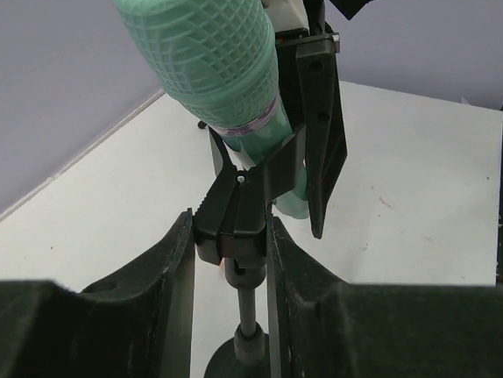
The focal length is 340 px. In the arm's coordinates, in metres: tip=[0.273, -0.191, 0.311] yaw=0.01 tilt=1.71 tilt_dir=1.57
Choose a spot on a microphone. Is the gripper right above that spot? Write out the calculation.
Microphone: at (197, 21)
Going straight down, the gripper lands at: (234, 224)
Offset right in the picture ≈ -0.002 m
Offset up in the picture ≈ 0.003 m
Picture right, in the arm's axes = (cos(yaw), sin(yaw)) = (cos(0.01), sin(0.01)) = (1.000, 0.010)
Picture up, in the arm's axes = (-sin(yaw), cos(yaw)) = (-0.010, 1.000)
Move = offset right × picture right + offset up × picture up = -0.002 × (1.000, 0.010) + 0.003 × (-0.010, 1.000) = (-0.002, 0.003) m
Goal = tip + move = (0.273, -0.191) + (-0.002, 0.003) = (0.271, -0.188) m
Distance to move = √((-0.002)² + 0.003²) = 0.004 m
Lined up (within 0.02 m)? 0.004 < 0.02, so yes
